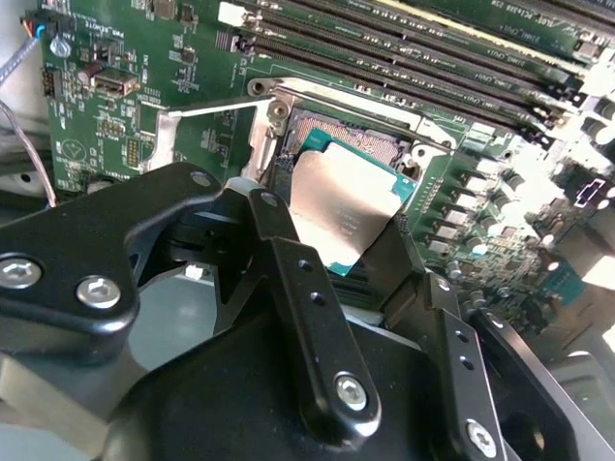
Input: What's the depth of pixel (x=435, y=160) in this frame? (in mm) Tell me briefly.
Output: Maybe 192 millimetres.
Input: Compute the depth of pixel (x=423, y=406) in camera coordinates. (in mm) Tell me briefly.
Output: Roughly 77 millimetres from the viewpoint.
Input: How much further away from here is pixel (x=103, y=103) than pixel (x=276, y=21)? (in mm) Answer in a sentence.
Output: Pixel (x=103, y=103) is farther by 25 millimetres.
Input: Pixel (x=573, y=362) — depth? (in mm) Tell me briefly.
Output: Looks like 209 millimetres.
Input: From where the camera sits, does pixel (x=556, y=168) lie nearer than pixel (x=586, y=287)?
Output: Yes.
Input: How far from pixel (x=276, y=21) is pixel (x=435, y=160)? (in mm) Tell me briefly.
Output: About 99 millimetres.
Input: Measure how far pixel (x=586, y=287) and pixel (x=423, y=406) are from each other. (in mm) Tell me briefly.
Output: Straight line: 199 millimetres.
